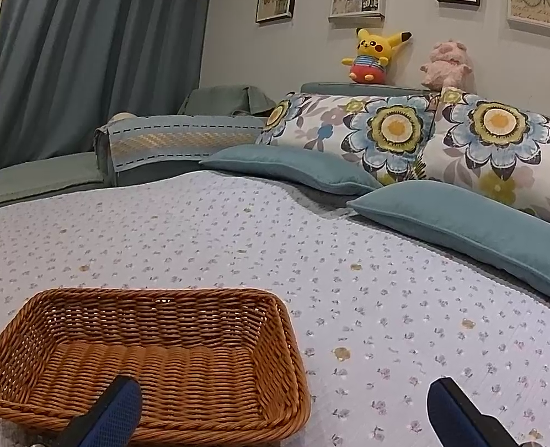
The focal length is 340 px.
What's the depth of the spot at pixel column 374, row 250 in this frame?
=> The camera is 64.9 centimetres from the spot at pixel column 374, row 250.
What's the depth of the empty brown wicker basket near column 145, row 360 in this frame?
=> The camera is 30.8 centimetres from the empty brown wicker basket near column 145, row 360.
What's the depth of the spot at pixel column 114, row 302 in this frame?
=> The camera is 33.8 centimetres from the spot at pixel column 114, row 302.
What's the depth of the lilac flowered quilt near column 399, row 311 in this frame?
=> The camera is 46.8 centimetres from the lilac flowered quilt near column 399, row 311.
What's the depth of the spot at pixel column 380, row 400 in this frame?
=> The camera is 28.6 centimetres from the spot at pixel column 380, row 400.
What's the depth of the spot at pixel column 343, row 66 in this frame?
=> The camera is 145.0 centimetres from the spot at pixel column 343, row 66.
